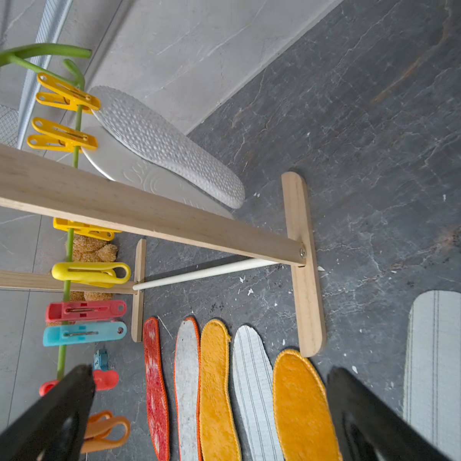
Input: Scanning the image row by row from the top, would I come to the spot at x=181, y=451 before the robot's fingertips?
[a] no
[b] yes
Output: [a] no
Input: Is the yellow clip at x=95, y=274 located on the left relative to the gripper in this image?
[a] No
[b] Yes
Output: [b] Yes
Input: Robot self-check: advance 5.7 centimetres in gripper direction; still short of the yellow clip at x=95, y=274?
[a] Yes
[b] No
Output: [a] Yes
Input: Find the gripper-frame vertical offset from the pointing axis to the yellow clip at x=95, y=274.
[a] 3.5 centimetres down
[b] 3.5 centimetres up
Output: [a] 3.5 centimetres down
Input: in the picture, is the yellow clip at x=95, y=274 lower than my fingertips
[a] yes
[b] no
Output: [b] no
